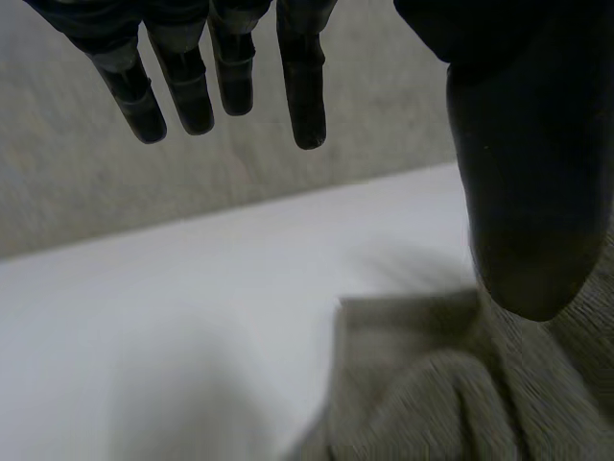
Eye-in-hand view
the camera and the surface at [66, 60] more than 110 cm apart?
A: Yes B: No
B

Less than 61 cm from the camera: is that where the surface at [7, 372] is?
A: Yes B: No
A

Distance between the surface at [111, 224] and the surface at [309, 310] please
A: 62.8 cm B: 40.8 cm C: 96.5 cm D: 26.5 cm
B

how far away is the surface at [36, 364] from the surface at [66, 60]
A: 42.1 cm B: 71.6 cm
A

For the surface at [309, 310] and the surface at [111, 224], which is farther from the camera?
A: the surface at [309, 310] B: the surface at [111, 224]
B

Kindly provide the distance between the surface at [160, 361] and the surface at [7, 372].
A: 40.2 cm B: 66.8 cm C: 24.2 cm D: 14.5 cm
D

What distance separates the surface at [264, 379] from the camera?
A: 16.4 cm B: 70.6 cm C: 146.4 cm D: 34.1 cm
D

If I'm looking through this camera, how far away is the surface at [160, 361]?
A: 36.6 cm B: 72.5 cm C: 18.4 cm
A

